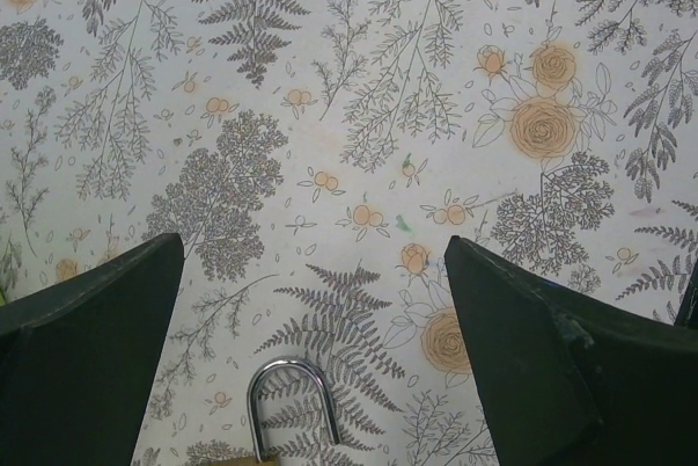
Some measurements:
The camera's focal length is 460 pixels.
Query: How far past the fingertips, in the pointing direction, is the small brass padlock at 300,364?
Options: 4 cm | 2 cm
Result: 2 cm
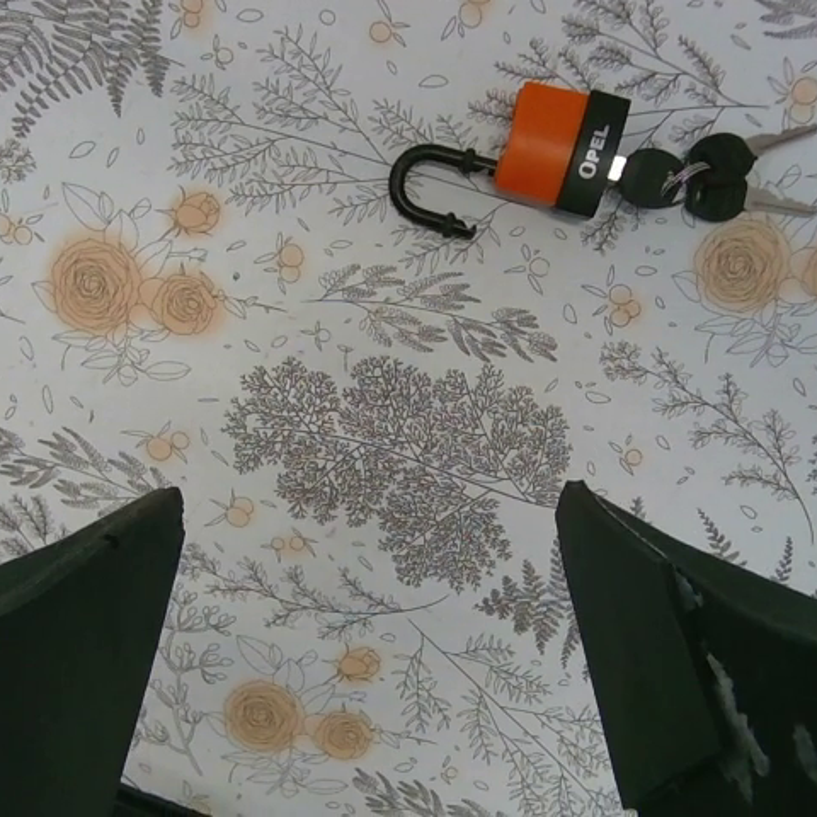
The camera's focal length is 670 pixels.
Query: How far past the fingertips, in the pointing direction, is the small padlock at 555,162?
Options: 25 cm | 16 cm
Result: 16 cm
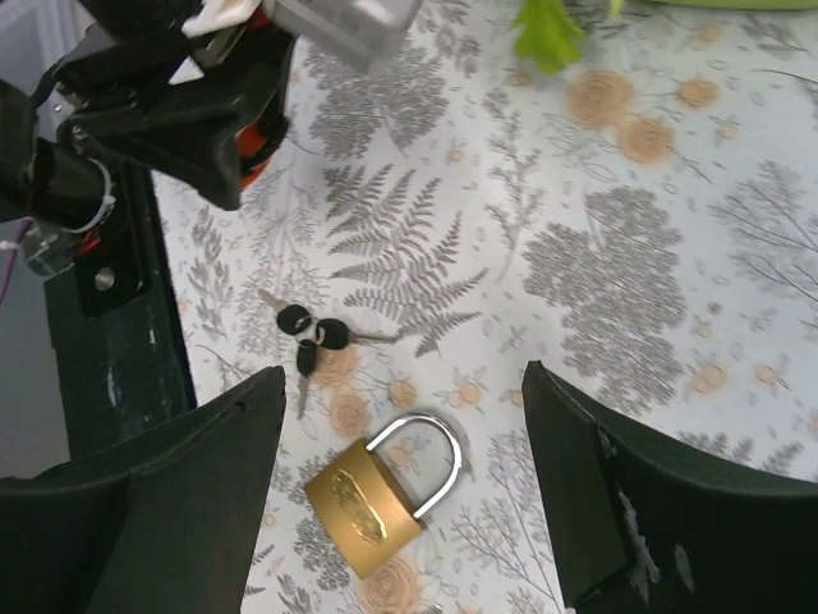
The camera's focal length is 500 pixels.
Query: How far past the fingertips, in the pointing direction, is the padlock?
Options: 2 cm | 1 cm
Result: 2 cm
